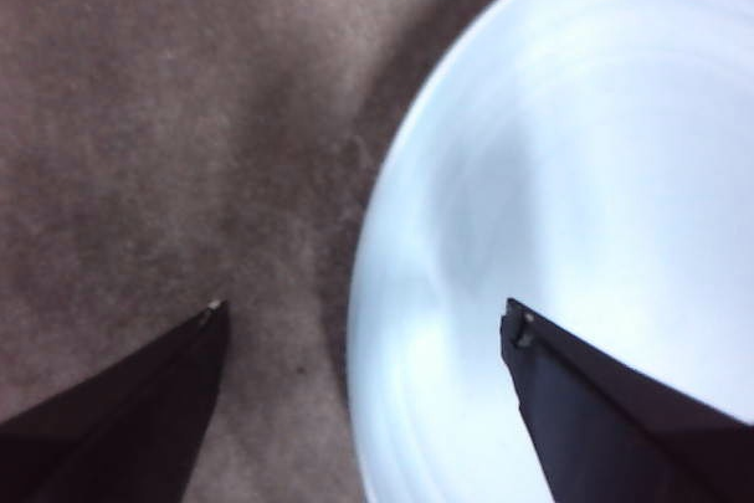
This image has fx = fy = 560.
left-right and up-down from the tool axis to the plate seen at (580, 194) = 5.9 cm to the right, 2.0 cm up
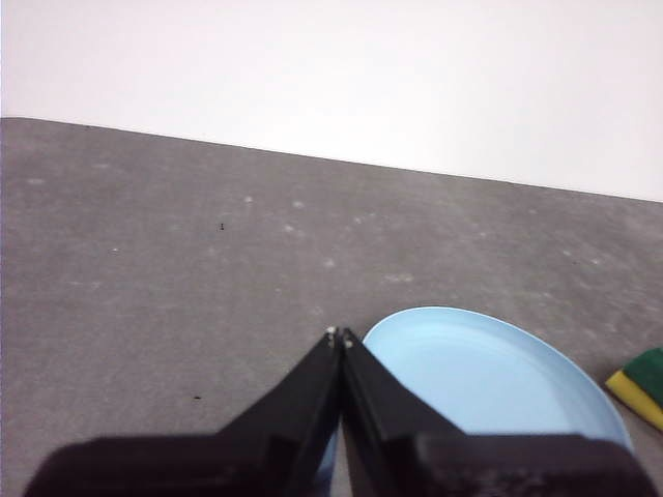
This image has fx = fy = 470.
left-right and up-down from the tool axis to the plate seen at (488, 379) = 12.4 cm to the right, 16.8 cm down
